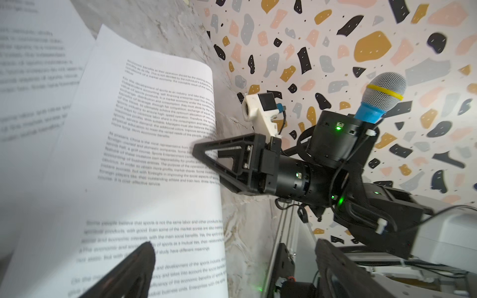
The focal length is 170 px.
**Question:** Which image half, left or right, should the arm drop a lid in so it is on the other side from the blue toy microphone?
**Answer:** Left.

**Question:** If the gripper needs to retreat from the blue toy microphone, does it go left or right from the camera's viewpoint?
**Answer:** Left.

